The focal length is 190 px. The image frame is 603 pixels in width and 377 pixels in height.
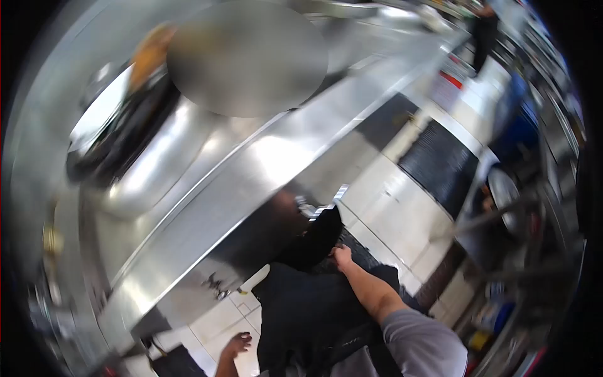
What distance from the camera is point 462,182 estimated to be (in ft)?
2.918

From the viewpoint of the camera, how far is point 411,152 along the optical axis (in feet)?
3.603

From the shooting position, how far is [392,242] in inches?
34.53

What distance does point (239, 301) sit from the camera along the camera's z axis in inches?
35.30

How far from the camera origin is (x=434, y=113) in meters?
1.182

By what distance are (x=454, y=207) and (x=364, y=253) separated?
0.616 meters

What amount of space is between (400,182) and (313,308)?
815 mm

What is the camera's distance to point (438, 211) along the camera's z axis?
33.43 inches

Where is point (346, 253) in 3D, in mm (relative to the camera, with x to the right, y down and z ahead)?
(176, 224, 647)

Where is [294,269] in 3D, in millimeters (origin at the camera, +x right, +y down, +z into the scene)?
(-11, 267, 616)

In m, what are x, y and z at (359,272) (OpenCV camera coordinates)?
(0.188, 0.247, 0.526)

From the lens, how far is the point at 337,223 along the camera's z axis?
0.768 meters

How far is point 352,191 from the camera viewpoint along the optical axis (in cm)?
98.5

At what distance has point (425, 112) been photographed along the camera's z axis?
1.177 meters
